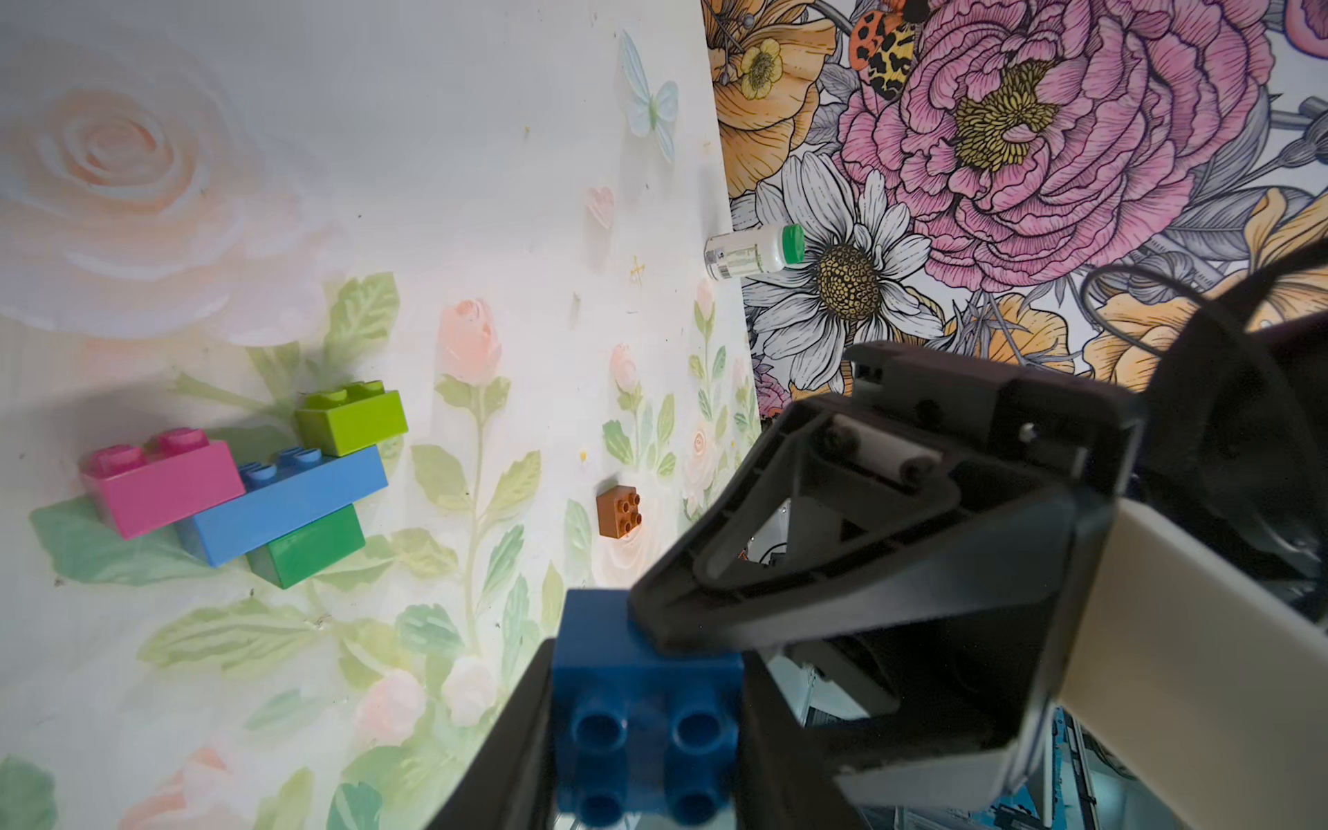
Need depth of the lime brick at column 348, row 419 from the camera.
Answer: 20 centimeters from the camera.
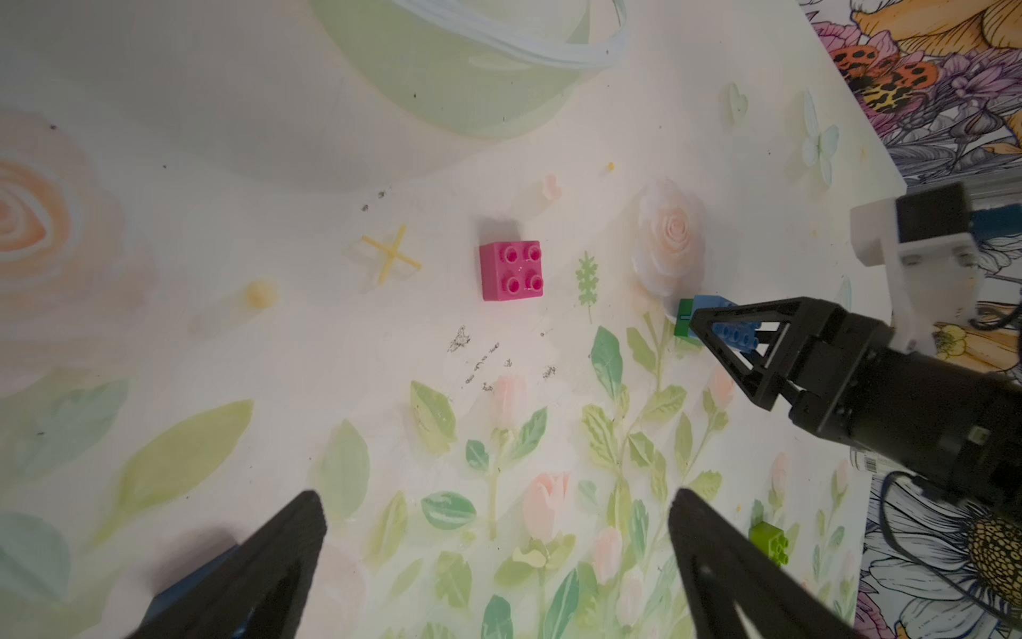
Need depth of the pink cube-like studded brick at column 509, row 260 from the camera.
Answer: 20 centimeters from the camera.
